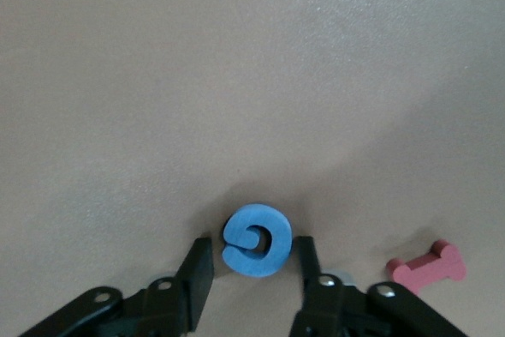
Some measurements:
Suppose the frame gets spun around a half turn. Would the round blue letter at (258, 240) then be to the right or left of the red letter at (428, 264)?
right
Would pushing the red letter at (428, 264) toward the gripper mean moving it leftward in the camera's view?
yes
